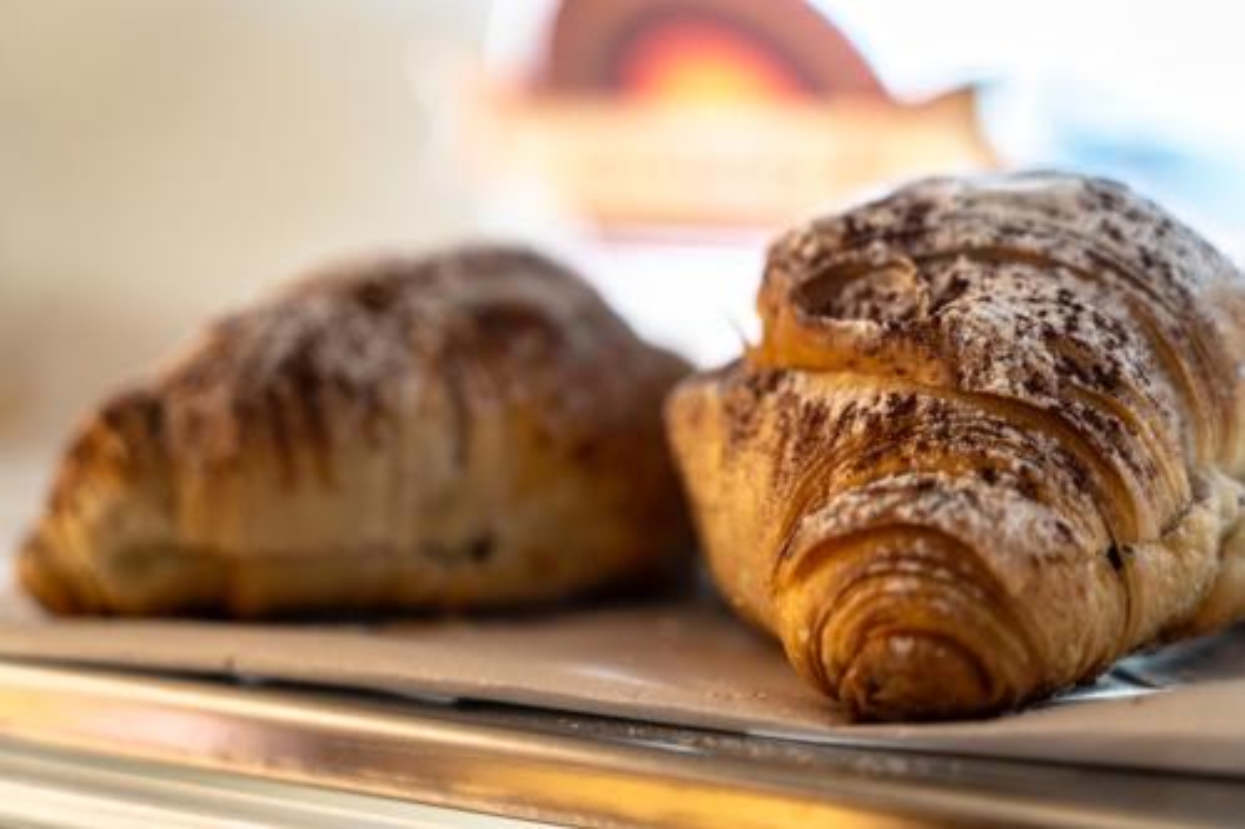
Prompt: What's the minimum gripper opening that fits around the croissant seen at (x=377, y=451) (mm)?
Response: Roughly 67mm.

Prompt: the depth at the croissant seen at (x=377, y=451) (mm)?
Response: Close to 446mm.

